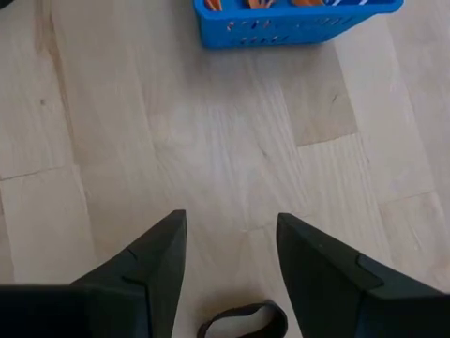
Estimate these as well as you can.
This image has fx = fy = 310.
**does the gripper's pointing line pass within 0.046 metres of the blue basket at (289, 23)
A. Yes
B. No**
B.

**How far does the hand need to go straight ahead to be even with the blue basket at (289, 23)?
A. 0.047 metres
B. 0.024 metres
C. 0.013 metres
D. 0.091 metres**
D.

